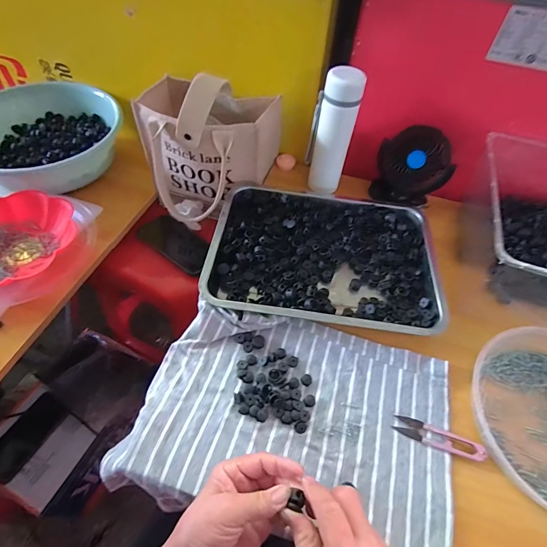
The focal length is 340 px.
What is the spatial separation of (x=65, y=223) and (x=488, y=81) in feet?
2.388

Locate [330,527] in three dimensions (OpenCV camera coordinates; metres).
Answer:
(0.044, 0.198, 0.262)

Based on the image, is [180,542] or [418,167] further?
[418,167]

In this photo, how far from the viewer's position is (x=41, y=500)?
61.4 centimetres

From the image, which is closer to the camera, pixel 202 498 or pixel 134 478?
pixel 202 498

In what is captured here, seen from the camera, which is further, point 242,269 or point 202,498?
point 242,269

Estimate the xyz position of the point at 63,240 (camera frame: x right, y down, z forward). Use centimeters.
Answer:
(-36.2, -5.7, 57.8)

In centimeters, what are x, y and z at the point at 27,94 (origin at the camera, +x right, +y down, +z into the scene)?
(-52.2, -38.1, 71.4)

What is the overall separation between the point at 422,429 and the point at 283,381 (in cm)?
17.5

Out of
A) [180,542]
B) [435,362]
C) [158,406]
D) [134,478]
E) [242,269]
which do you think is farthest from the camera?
[242,269]

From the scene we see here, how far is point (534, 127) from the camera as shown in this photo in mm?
539

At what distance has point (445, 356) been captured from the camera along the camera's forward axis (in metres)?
0.470

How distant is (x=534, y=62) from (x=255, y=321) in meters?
0.535

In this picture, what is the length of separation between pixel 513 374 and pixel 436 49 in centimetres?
49.2

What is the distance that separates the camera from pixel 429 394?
1.405ft

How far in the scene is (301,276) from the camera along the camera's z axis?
516 mm

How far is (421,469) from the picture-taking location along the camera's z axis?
380 mm

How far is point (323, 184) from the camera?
2.083ft

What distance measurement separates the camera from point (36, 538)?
727mm

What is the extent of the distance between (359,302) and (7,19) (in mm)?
989

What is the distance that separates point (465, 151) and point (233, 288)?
48.7 cm

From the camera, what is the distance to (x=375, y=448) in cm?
39.1

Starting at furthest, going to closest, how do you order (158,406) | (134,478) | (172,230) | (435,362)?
(172,230)
(435,362)
(158,406)
(134,478)
